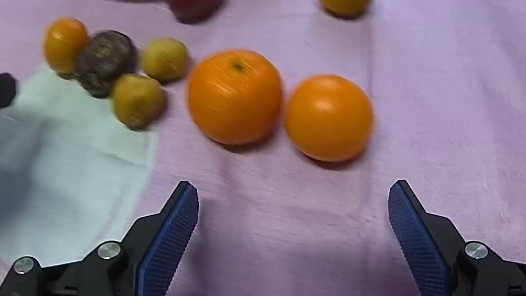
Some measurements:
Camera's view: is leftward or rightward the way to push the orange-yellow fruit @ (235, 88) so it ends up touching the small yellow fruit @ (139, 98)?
leftward
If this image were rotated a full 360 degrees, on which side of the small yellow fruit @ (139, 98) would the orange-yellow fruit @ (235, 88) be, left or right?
right
